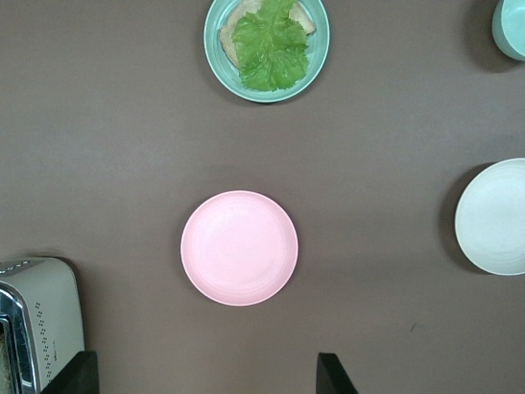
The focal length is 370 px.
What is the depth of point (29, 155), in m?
0.63
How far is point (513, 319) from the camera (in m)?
0.67
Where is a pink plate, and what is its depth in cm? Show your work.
Location: (238, 247)
Edges: (180, 248), (298, 248)
Size in pixels = 298 - 180 = 118 px
True size: about 20.1 cm
Distance = focal length * true size / size in pixels = 370 * 20.1 / 118 = 63.0 cm
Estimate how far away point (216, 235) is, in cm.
64.7
